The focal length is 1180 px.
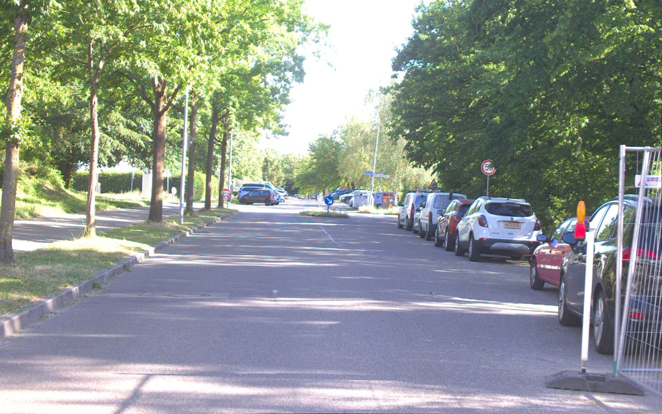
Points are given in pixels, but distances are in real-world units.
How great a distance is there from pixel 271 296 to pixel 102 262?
4.91 meters

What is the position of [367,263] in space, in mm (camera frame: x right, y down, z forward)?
(842, 1302, 25550)

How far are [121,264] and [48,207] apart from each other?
24029 mm

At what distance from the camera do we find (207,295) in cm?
1712

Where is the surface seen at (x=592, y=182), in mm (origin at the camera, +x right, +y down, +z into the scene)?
(7728, -588, 34568)

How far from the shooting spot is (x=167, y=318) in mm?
14022

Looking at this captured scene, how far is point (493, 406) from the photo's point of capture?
863cm

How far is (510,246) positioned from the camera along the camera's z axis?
2902 centimetres

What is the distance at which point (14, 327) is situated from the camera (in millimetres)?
12082

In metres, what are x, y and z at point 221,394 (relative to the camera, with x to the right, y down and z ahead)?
(-0.82, 1.46, 9.03)

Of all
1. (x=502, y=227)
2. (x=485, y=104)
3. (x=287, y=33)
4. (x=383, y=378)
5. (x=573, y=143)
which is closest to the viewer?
(x=383, y=378)

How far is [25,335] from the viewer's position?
1226 centimetres

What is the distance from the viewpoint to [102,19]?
25196 millimetres

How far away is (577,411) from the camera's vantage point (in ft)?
28.5

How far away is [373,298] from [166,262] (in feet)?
27.9

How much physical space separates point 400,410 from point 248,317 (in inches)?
232

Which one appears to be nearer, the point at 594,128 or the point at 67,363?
the point at 67,363

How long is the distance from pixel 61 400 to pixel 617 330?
18.9 ft

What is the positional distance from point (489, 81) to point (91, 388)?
3598cm

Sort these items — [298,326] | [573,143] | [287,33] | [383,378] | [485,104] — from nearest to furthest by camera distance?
[383,378], [298,326], [573,143], [287,33], [485,104]

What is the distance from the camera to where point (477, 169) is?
5006cm

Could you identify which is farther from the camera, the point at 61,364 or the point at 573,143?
the point at 573,143
